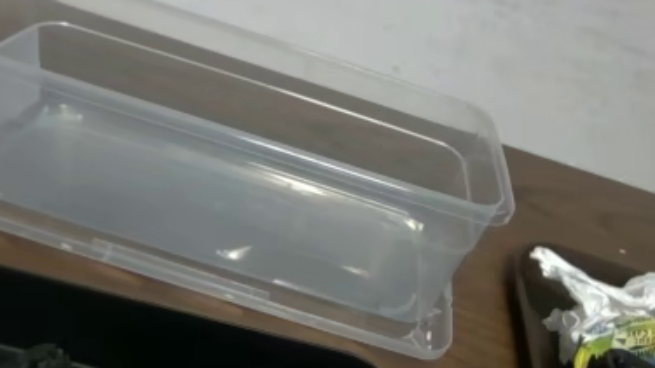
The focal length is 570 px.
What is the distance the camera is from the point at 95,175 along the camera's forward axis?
31.0 centimetres

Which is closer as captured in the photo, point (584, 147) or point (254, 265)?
point (254, 265)

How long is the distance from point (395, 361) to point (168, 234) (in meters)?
0.149

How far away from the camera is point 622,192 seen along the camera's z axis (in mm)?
610

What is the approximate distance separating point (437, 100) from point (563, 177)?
0.943ft

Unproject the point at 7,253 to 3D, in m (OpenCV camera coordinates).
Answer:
(-0.174, 0.038, 0.308)

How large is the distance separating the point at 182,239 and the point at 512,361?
21.3 centimetres

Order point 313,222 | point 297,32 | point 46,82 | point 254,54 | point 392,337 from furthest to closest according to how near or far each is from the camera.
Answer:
point 297,32, point 254,54, point 392,337, point 313,222, point 46,82

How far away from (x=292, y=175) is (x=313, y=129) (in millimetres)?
124

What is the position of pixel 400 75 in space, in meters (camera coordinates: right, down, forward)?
(0.078, -0.115, 0.602)

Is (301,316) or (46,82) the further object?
(301,316)

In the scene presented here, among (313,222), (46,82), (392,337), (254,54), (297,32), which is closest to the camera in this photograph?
(46,82)

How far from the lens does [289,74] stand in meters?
0.389

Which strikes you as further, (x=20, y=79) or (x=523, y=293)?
(x=523, y=293)

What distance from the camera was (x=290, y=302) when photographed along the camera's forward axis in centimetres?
33.4

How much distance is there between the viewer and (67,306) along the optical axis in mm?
252

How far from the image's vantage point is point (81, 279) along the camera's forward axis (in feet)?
1.007

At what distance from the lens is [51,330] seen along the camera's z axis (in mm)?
257

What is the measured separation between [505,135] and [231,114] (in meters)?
0.342

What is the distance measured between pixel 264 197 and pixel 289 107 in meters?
0.116

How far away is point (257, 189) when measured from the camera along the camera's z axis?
0.977ft

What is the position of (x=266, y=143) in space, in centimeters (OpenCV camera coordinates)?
(-3.0, -1.9, 27.5)

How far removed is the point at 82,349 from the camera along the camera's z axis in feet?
0.855
